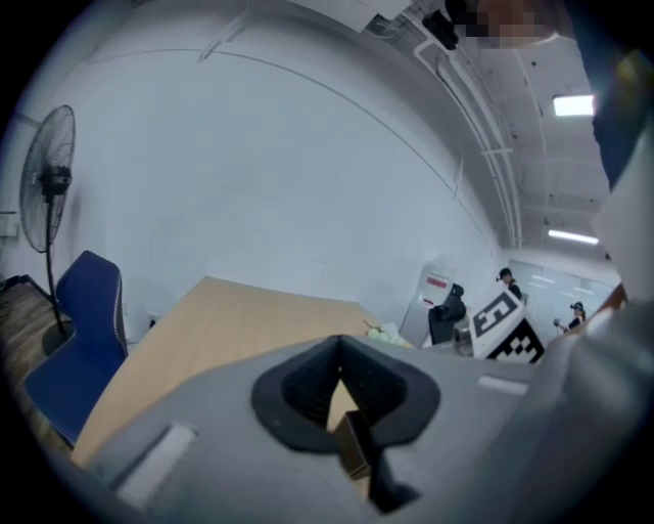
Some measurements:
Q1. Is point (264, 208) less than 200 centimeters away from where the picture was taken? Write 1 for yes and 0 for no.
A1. 1

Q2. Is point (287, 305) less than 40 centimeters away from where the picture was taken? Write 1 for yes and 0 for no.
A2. 0

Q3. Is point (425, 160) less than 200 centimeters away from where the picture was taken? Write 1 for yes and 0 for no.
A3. 1

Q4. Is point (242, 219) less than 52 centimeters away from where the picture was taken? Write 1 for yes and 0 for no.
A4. 0

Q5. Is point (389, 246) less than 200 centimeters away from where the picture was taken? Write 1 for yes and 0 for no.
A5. 1

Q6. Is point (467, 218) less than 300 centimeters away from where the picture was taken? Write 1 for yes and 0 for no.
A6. 1

